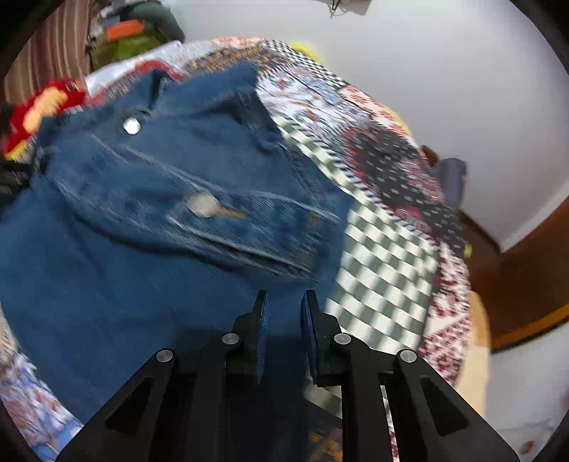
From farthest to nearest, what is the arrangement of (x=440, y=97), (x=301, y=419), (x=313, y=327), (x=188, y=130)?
(x=440, y=97), (x=188, y=130), (x=301, y=419), (x=313, y=327)

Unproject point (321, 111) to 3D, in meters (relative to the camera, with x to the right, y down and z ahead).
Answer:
(0.046, -0.172, 0.257)

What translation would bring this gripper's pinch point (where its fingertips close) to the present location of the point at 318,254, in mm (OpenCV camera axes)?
(18, -27, 6)

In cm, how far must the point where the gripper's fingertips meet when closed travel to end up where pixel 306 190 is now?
8.3

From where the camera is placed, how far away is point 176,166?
0.129 m

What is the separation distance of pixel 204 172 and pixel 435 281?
23.4 cm

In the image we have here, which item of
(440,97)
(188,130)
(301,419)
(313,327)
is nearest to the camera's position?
(313,327)

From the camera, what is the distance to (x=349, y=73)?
0.923m

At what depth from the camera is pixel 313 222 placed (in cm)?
13.8

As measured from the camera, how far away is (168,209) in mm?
116

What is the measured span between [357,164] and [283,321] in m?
0.195

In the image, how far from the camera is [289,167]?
17.0cm

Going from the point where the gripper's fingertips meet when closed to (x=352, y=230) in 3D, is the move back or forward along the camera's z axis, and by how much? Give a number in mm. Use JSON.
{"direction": "forward", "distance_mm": 64}

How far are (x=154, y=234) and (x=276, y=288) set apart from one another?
79 mm

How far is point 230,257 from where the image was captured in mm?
120

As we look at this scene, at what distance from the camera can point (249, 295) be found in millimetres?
121

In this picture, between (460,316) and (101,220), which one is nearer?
(101,220)

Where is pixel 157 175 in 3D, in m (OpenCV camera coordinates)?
(-0.085, -0.041, 0.120)

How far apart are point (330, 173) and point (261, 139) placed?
0.260ft

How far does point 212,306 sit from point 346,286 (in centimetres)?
10.3

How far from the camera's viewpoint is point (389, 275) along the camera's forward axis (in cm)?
17.8

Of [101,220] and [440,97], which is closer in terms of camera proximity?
[101,220]

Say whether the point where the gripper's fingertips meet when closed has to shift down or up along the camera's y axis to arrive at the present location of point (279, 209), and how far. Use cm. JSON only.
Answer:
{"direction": "up", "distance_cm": 5.5}

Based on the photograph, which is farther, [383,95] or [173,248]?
[383,95]

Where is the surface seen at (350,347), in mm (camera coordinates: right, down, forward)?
(22, 38, 69)

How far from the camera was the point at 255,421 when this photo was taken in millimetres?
94

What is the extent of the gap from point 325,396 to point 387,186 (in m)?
0.230
